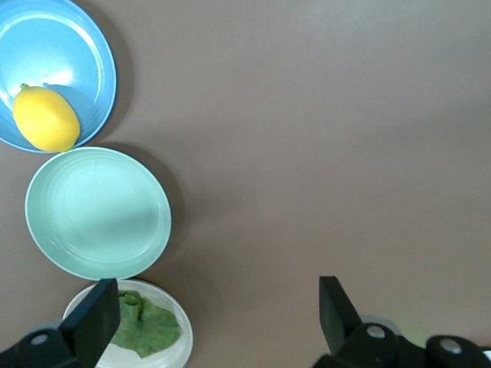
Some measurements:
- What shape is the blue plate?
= Round
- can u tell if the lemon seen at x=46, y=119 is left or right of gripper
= left
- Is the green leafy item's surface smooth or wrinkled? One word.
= Wrinkled
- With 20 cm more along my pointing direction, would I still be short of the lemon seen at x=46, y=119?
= yes
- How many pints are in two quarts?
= There are four pints in two quarts.
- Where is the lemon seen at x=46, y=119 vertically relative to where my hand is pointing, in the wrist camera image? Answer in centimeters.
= up by 7.9
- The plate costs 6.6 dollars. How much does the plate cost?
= 6.6 dollars
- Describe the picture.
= A robot gripper is over a grey-brown surface with a blue plate holding a lemon, a mint-green plate, and a white plate holding a green leafy item.
